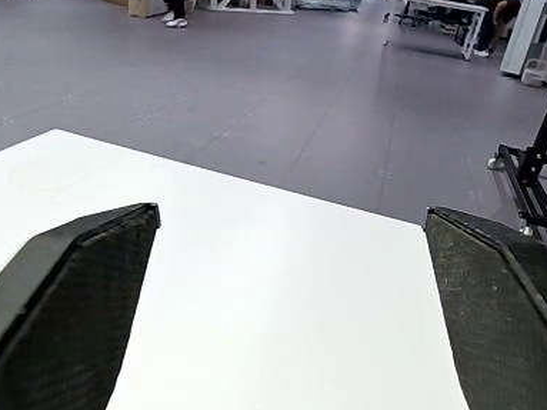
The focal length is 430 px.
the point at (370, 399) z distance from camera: 11.5 inches
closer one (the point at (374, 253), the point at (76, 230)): the point at (76, 230)
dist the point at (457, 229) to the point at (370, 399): 9.6 inches
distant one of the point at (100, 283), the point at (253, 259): the point at (253, 259)
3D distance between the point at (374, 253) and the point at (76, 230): 15.1 inches
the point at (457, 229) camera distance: 3.2 inches
